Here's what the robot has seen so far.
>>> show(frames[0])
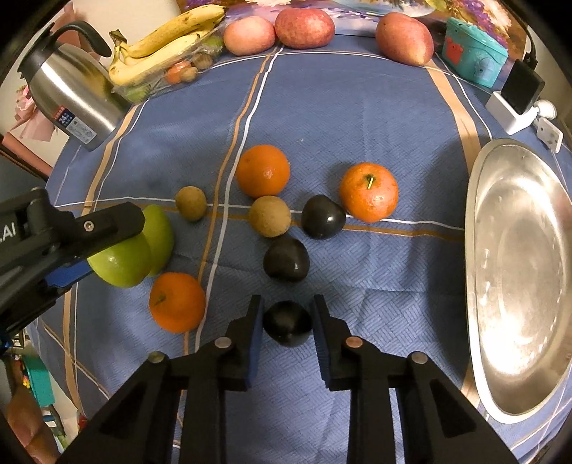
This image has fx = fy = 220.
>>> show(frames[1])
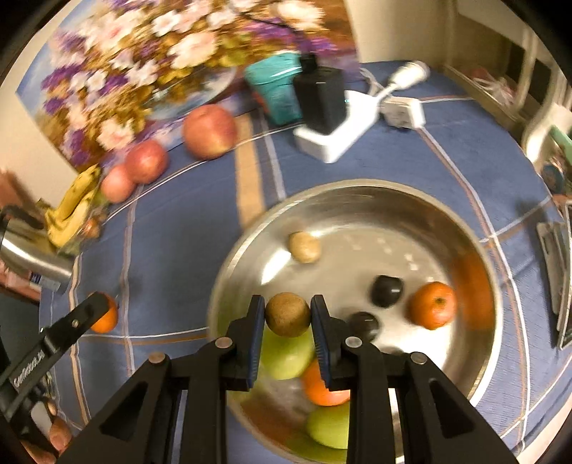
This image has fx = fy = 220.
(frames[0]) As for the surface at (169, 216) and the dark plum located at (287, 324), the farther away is the surface at (169, 216).
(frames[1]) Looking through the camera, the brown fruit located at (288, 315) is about eleven centimetres away.
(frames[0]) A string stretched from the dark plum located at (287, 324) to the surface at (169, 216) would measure thirteen centimetres.
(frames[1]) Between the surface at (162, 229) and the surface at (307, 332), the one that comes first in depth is the surface at (307, 332).
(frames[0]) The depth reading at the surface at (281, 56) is twenty centimetres.
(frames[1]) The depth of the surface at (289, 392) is fifteen centimetres.
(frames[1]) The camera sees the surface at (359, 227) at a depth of eighteen centimetres.
